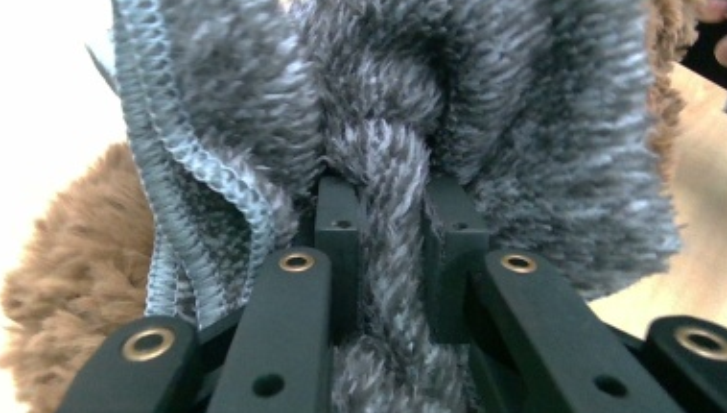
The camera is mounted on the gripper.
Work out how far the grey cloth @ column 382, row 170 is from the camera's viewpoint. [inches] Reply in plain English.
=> By my estimate, the grey cloth @ column 382, row 170 is 3.7 in from the camera.
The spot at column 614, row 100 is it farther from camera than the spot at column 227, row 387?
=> yes
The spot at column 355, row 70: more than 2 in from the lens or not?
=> yes
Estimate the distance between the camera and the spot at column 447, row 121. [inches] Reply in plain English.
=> The depth of the spot at column 447, row 121 is 3.9 in.
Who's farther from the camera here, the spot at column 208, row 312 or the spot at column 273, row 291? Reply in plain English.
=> Between the spot at column 208, row 312 and the spot at column 273, row 291, the one lying at greater depth is the spot at column 208, row 312.
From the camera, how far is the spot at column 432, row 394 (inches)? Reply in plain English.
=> In this image, the depth of the spot at column 432, row 394 is roughly 3.4 in.
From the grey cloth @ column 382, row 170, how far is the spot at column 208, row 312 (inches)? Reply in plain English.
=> Measured point to point, the grey cloth @ column 382, row 170 and the spot at column 208, row 312 are 2.2 in apart.
